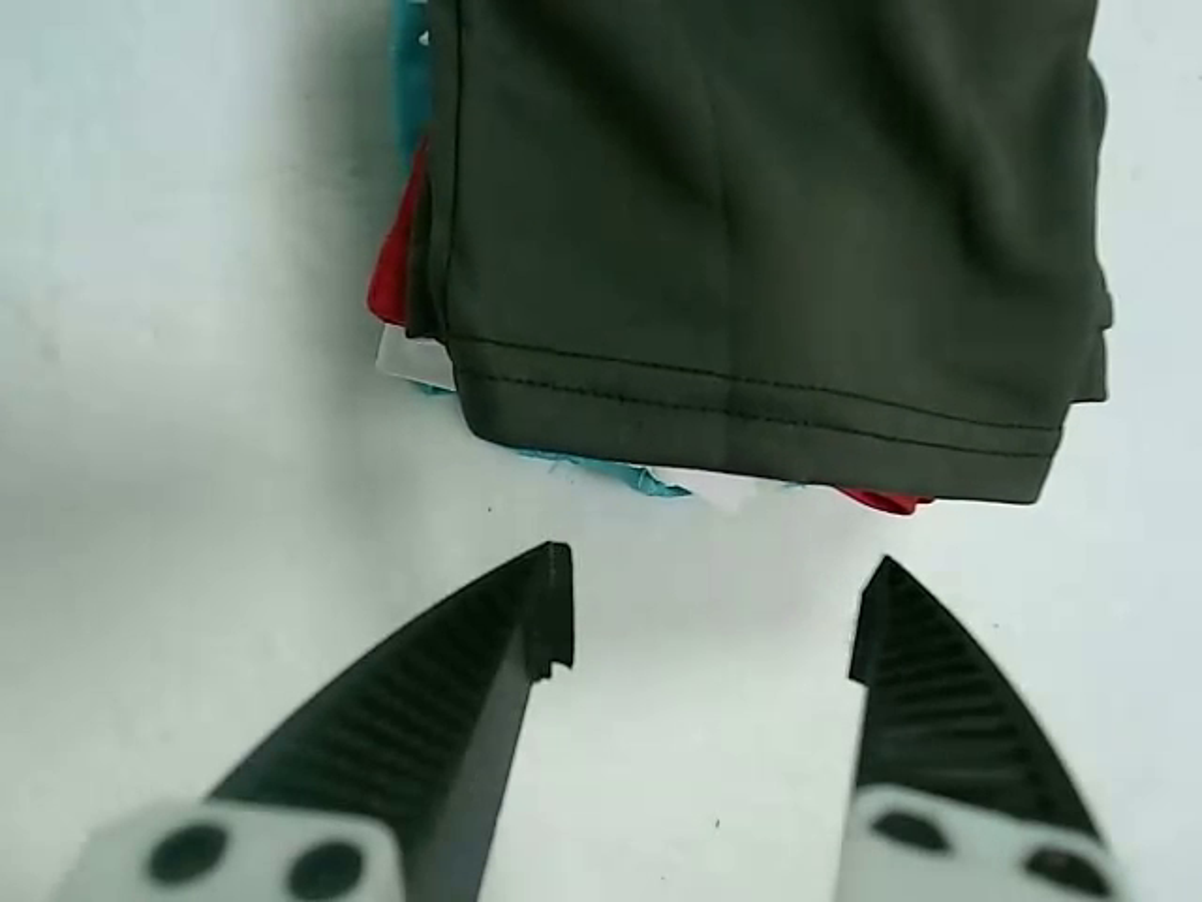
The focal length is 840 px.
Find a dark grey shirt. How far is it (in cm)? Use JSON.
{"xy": [772, 207], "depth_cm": 15.0}
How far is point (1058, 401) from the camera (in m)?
0.185
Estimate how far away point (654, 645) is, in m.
0.238
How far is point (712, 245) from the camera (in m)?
0.150
